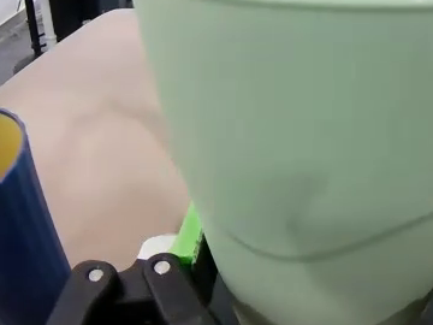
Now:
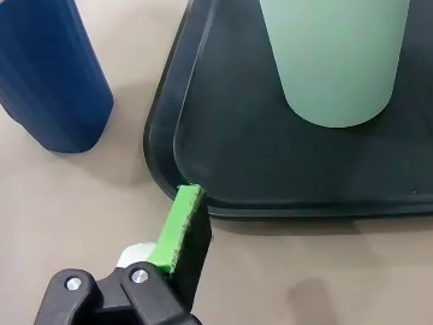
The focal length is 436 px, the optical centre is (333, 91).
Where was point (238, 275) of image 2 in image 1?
out of view
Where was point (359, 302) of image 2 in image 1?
out of view
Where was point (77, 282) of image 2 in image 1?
on the gripper
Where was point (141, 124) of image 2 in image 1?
out of view
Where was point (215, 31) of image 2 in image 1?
hidden
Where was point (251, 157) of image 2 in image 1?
out of view
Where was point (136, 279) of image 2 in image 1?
on the gripper
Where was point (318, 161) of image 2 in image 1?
out of view
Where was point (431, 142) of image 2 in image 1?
out of view
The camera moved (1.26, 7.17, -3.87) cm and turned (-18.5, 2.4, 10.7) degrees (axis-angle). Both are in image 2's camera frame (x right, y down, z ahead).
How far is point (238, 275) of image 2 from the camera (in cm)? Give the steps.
Same point in image 1: out of view, so can't triangulate
Depth by eye: about 18.9 cm
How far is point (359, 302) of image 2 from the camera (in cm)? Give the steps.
Same point in image 1: out of view, so can't triangulate
Depth by eye: about 17.9 cm
